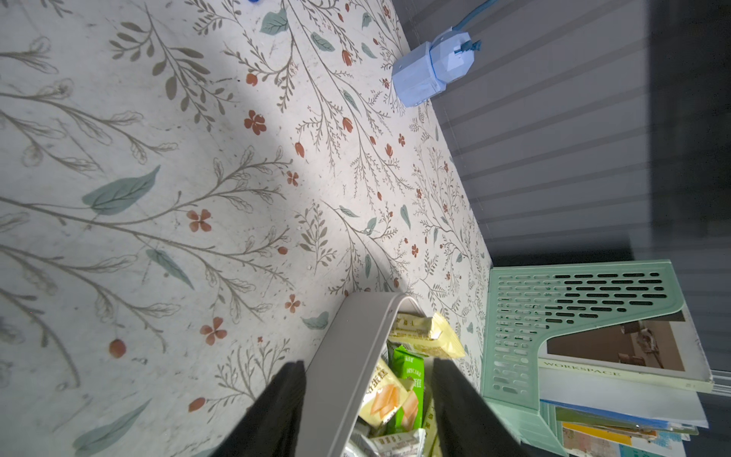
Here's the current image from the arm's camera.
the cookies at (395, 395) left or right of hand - right
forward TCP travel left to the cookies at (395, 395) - 7.2 cm
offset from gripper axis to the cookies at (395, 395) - 2.7 cm to the right and 13.0 cm down
